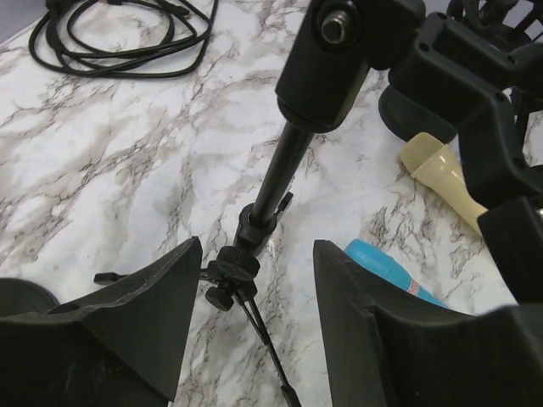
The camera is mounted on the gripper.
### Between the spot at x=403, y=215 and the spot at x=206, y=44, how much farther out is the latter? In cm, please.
~7.8 cm

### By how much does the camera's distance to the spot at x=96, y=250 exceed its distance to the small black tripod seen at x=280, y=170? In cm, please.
~18.0 cm

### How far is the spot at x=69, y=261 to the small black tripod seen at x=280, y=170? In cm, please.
~26.4 cm

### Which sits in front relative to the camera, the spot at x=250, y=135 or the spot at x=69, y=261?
the spot at x=69, y=261

